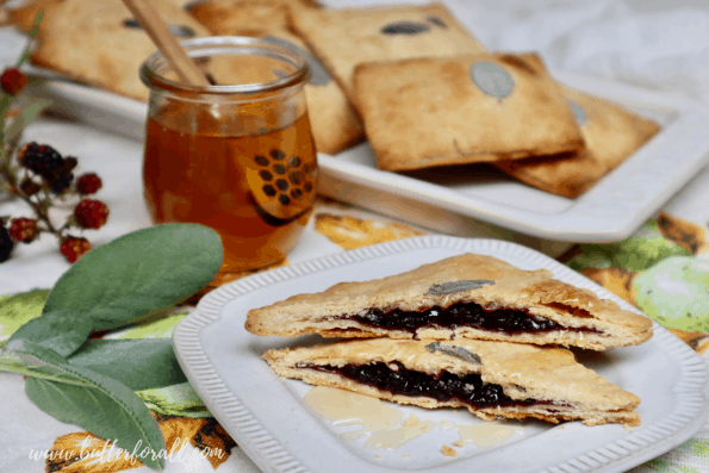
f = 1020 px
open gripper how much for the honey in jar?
2.5 in
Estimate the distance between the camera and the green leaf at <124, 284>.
14.1 in
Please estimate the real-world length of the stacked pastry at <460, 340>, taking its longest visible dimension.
5.2 in
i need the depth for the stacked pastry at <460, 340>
13.3 in
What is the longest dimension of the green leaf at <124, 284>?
3.2 in
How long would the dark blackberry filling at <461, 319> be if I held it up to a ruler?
3.4 in
